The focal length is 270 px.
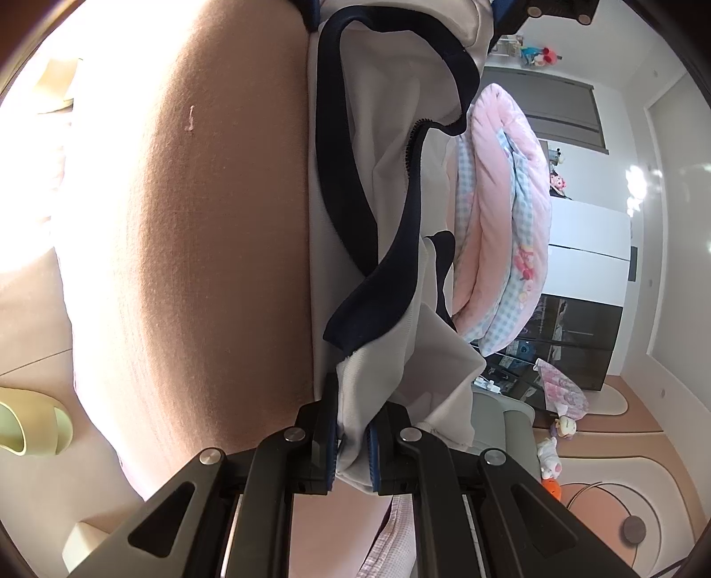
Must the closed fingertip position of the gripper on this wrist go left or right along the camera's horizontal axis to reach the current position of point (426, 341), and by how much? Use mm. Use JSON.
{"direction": "right", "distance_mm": 30}

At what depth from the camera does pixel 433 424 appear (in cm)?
9.9

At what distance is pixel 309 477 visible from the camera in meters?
0.063

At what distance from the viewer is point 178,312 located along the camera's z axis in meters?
0.065

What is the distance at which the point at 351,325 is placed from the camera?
0.294 ft

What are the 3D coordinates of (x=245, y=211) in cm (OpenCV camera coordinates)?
(-3.3, -3.0, 7.4)

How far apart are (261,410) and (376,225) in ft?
0.268

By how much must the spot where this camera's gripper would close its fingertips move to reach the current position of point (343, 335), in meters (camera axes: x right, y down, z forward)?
(-0.005, -0.028, -0.039)

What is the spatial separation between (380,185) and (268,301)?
6.1 centimetres

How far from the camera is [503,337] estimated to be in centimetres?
82.4

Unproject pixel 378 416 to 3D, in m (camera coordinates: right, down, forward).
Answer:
(0.008, 0.036, 0.087)

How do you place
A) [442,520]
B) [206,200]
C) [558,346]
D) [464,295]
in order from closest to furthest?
1. [442,520]
2. [206,200]
3. [464,295]
4. [558,346]

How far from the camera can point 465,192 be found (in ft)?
2.655

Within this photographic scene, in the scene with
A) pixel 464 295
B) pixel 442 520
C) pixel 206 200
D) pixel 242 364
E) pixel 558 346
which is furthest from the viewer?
pixel 558 346

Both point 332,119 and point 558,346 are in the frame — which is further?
point 558,346

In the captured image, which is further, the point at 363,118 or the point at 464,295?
the point at 464,295

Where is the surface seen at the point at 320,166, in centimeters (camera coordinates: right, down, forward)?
(-1.3, -5.3, 9.1)

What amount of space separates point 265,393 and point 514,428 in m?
1.596

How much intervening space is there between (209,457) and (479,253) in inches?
33.48

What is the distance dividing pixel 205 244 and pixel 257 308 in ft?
0.092

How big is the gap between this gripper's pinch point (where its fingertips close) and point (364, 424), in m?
0.042

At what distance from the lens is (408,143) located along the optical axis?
0.098m

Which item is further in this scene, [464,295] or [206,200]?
[464,295]

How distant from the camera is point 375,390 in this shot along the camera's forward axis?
0.090m

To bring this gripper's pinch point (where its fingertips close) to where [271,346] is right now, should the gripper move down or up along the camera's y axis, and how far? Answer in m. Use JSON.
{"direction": "up", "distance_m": 0.023}

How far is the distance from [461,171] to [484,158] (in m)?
0.112

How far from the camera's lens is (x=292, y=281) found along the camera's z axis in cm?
9.7
